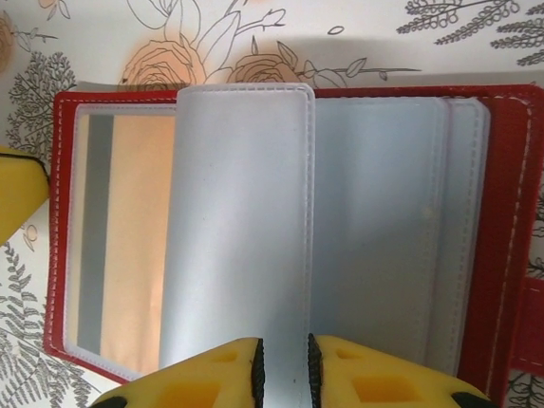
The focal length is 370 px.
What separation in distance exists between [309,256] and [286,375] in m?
0.03

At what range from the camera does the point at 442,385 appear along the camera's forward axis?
0.208 ft

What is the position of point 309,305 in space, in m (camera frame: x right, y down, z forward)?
(0.010, 0.026, 0.094)

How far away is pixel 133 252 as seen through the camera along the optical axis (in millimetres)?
126

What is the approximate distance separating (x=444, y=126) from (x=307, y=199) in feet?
0.11

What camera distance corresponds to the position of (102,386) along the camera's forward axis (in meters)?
0.15

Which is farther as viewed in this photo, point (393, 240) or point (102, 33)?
point (102, 33)

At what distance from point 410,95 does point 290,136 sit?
3.4 centimetres

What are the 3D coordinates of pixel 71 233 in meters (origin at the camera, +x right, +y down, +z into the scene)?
(-0.076, 0.011, 0.142)

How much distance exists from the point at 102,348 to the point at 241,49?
11.7 cm

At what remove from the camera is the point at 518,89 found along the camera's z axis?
8.1 cm

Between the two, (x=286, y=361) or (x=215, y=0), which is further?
(x=215, y=0)

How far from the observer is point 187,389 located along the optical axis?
6.9 cm

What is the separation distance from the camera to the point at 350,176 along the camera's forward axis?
88 mm

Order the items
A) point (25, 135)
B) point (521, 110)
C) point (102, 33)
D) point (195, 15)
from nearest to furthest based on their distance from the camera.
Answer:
point (521, 110) → point (195, 15) → point (102, 33) → point (25, 135)

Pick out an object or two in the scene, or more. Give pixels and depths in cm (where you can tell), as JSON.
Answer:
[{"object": "open card holder", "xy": [521, 222], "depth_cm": 8.0}, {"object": "clear sleeve", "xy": [241, 222]}]

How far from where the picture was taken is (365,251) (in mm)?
88

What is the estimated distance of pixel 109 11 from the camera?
14.2cm
